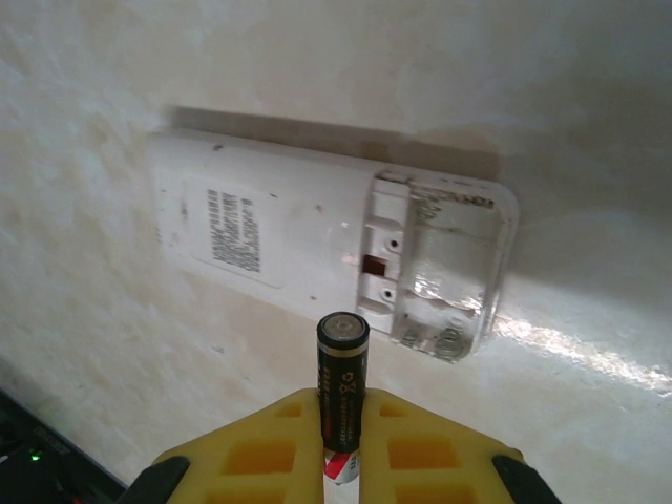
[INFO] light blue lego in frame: no
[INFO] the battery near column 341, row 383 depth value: 3.1 inches
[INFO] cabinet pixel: no cabinet in view
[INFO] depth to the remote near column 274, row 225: 5.0 inches
